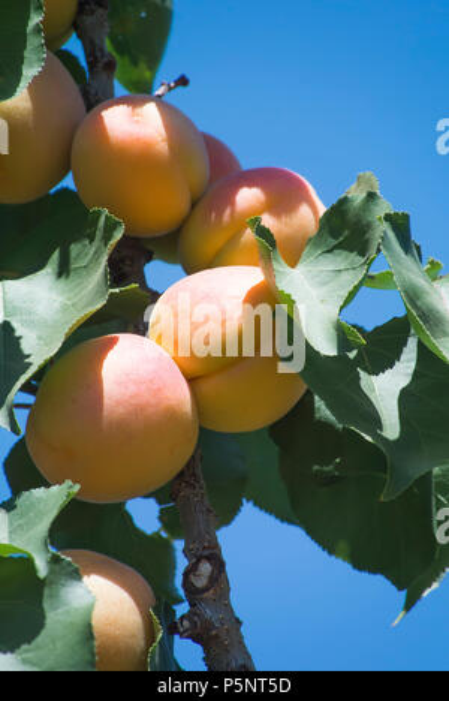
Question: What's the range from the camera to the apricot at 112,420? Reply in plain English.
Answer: 0.428 meters, roughly.

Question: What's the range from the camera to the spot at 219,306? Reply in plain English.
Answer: 0.447 meters, roughly.

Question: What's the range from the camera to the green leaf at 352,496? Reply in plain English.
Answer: 0.485 meters, roughly.

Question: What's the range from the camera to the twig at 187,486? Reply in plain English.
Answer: 0.466 meters, roughly.

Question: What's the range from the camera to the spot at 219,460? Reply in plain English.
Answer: 0.520 meters, roughly.

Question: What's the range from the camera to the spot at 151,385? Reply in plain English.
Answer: 0.434 meters, roughly.

